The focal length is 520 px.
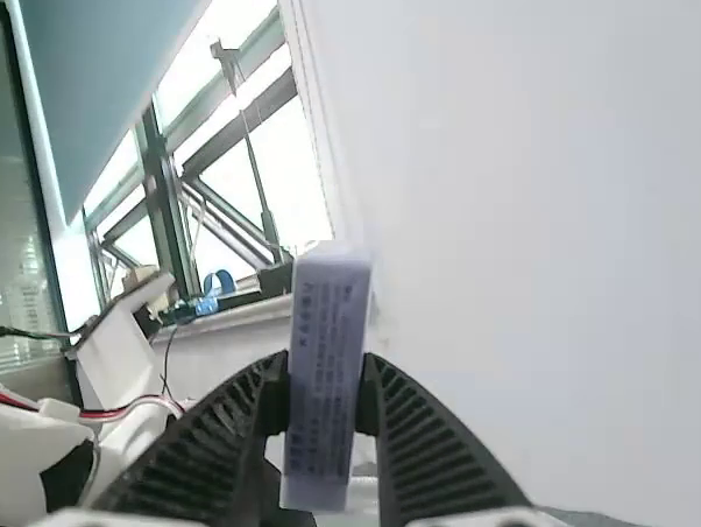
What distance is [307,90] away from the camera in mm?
768

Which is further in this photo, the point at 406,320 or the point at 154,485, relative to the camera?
the point at 406,320

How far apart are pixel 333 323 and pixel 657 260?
1.359ft

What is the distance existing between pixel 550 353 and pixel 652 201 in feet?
0.59

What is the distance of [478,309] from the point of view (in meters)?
0.59

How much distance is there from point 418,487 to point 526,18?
20.38 inches

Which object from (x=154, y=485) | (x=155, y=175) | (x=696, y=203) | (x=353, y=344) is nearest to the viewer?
(x=154, y=485)

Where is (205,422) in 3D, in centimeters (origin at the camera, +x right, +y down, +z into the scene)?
(-2.7, 3.0, 9.8)

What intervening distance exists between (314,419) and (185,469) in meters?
0.04

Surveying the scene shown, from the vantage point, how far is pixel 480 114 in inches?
21.76

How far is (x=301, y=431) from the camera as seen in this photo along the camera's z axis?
12.4cm

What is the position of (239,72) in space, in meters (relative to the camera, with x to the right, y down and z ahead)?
(-0.255, -0.437, 1.207)

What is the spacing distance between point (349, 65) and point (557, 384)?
1.526 feet

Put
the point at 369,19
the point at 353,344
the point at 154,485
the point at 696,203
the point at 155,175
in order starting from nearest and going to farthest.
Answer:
the point at 154,485 → the point at 353,344 → the point at 696,203 → the point at 369,19 → the point at 155,175

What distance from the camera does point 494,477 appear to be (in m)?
0.09

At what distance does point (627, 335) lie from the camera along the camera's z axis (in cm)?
46.7

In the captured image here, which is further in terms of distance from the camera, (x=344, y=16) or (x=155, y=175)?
(x=155, y=175)

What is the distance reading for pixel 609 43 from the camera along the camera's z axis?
17.47 inches

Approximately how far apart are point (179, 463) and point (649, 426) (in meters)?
0.49

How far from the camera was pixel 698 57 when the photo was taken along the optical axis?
394 mm

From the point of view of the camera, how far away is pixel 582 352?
0.50 metres

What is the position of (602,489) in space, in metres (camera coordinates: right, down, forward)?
(0.245, 0.219, 0.512)
